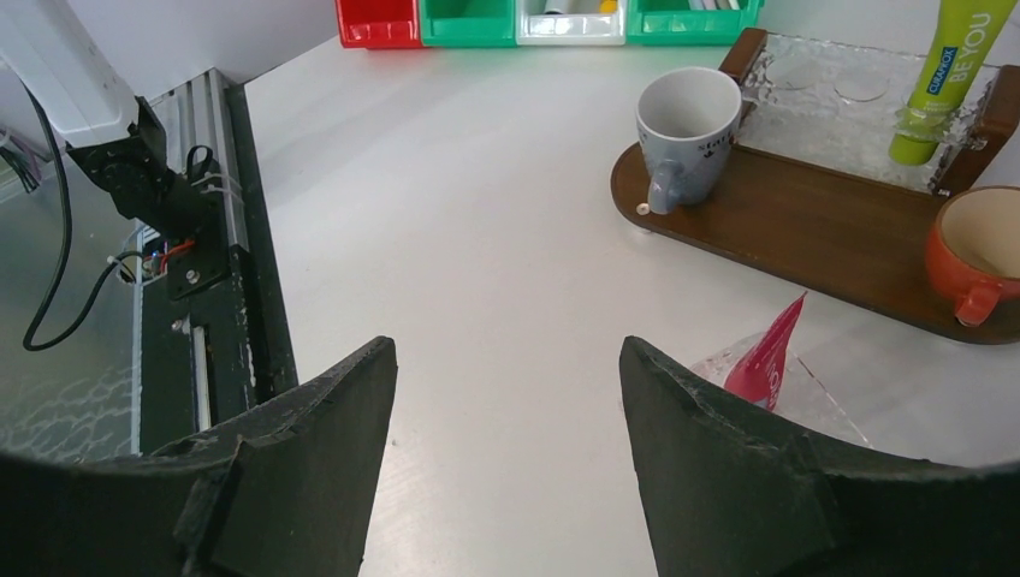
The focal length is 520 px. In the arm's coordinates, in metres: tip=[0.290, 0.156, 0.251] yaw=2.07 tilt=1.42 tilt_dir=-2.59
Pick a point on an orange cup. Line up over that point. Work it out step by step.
Orange cup: pixel (972, 253)
Going straight down, the gripper lands at: (610, 482)
Offset right in the image ≈ 0.230 m
Offset up in the image ≈ 0.109 m
Image right, in the arm's axes = (cos(yaw), sin(yaw)) = (cos(2.07), sin(2.07)) = (-0.479, 0.878)
Image up, in the arm's axes = (-sin(yaw), cos(yaw)) = (-0.878, -0.479)
Move = offset right × image right + offset up × image up = 0.230 × (-0.479, 0.878) + 0.109 × (-0.878, -0.479) = (-0.206, 0.150) m
Target = tip + move = (0.290, 0.156) + (-0.206, 0.150) = (0.084, 0.306) m
Length of the move = √((-0.206)² + 0.150²) = 0.255 m
Lined up before the move (within 0.02 m)? 0.255 ≥ 0.02, so no
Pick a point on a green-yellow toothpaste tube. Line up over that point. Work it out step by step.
Green-yellow toothpaste tube: pixel (943, 90)
Going straight down, the gripper lands at: (610, 482)
Offset right in the image ≈ 0.250 m
Offset up in the image ≈ 0.225 m
Image right, in the arm's axes = (cos(yaw), sin(yaw)) = (cos(2.07), sin(2.07)) = (-0.479, 0.878)
Image up, in the arm's axes = (-sin(yaw), cos(yaw)) = (-0.878, -0.479)
Move = offset right × image right + offset up × image up = 0.250 × (-0.479, 0.878) + 0.225 × (-0.878, -0.479) = (-0.317, 0.112) m
Target = tip + move = (0.290, 0.156) + (-0.317, 0.112) = (-0.027, 0.268) m
Length of the move = √((-0.317)² + 0.112²) = 0.336 m
Lined up before the move (within 0.02 m)? 0.336 ≥ 0.02, so no
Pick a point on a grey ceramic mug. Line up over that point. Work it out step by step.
Grey ceramic mug: pixel (688, 105)
Going straight down, the gripper lands at: (610, 482)
Offset right in the image ≈ 0.090 m
Offset up in the image ≈ 0.242 m
Image right, in the arm's axes = (cos(yaw), sin(yaw)) = (cos(2.07), sin(2.07)) = (-0.479, 0.878)
Image up, in the arm's axes = (-sin(yaw), cos(yaw)) = (-0.878, -0.479)
Move = offset right × image right + offset up × image up = 0.090 × (-0.479, 0.878) + 0.242 × (-0.878, -0.479) = (-0.256, -0.037) m
Target = tip + move = (0.290, 0.156) + (-0.256, -0.037) = (0.034, 0.119) m
Length of the move = √((-0.256)² + (-0.037)²) = 0.259 m
Lined up before the move (within 0.02 m)? 0.259 ≥ 0.02, so no
